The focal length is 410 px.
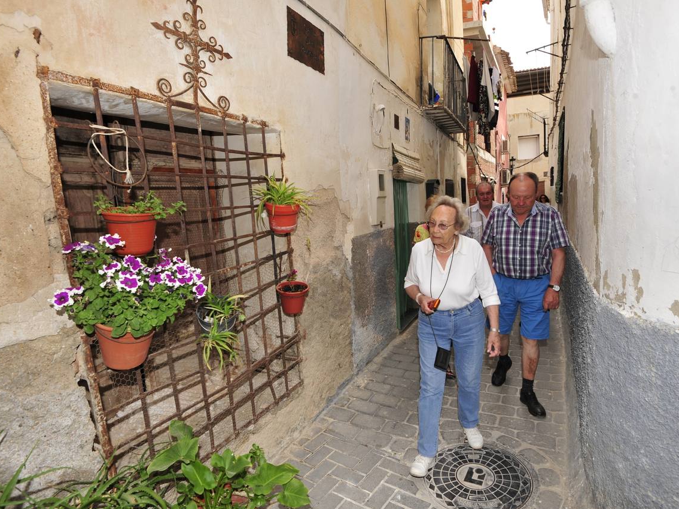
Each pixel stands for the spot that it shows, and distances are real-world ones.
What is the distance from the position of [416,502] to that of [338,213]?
9.10 feet

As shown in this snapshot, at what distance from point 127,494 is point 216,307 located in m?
1.17

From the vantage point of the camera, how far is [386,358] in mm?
5487

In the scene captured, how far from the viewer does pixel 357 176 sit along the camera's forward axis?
4.90m

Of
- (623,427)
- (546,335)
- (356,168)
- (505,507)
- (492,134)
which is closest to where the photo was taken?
(623,427)

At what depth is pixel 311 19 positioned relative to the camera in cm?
391

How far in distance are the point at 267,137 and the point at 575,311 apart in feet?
9.96

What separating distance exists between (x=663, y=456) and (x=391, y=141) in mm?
5091

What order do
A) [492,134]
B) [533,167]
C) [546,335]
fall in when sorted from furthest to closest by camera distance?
1. [533,167]
2. [492,134]
3. [546,335]

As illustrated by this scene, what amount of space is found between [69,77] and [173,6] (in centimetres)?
88

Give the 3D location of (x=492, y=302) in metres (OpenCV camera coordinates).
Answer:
(1.15, 0.36, 3.00)

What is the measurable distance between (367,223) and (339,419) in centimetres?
236

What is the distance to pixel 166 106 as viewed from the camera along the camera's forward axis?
250cm

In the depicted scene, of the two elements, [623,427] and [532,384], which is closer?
[623,427]

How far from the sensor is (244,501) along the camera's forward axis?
2.48 meters

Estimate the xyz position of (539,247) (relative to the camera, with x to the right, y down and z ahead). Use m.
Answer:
(1.80, -0.06, 3.58)

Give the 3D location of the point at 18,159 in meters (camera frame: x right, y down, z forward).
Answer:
(-1.35, -0.40, 1.79)

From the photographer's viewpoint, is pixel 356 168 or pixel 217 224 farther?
pixel 356 168

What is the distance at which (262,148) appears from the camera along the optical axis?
3.46 metres

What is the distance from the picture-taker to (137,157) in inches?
120

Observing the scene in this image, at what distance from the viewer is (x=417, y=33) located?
7.53 meters

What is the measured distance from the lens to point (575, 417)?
303cm

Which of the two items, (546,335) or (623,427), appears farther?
(546,335)
